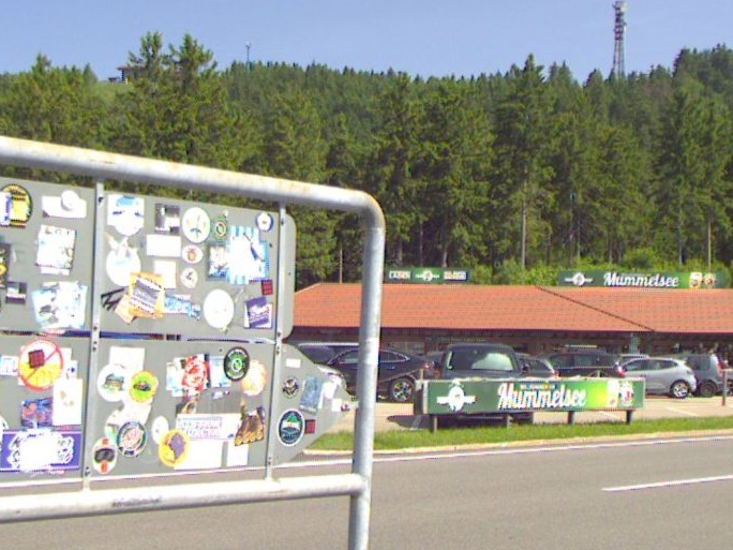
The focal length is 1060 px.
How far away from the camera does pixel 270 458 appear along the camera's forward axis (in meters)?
2.85

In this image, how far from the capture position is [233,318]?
283cm

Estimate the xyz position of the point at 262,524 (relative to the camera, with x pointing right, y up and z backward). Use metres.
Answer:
(-0.84, -1.91, -8.24)

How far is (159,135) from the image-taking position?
68.1 metres

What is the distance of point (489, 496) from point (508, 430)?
658 centimetres

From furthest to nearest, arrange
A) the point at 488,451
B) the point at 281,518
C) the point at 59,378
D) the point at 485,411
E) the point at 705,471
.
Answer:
1. the point at 485,411
2. the point at 488,451
3. the point at 705,471
4. the point at 281,518
5. the point at 59,378

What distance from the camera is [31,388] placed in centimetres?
241

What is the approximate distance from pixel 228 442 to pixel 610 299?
6898cm

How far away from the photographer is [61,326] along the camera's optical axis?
2485 mm

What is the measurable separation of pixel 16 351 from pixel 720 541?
6.88 metres

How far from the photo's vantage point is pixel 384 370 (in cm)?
3062

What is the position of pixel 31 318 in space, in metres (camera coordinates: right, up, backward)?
(-0.78, -0.10, -2.40)

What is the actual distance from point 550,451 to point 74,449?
12.4 metres

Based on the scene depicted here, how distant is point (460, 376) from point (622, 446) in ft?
9.44

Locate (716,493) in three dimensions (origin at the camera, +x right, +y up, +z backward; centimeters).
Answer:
(342, -209, -1074)

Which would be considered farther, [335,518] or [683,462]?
[683,462]

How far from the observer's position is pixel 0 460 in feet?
7.72

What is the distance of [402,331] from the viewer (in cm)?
6871

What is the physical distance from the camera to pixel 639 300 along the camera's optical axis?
2761 inches

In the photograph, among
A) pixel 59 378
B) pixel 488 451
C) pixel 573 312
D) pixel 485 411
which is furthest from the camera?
pixel 573 312

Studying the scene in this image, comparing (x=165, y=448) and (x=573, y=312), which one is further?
(x=573, y=312)

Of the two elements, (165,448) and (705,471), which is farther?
(705,471)

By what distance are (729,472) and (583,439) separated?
436 cm
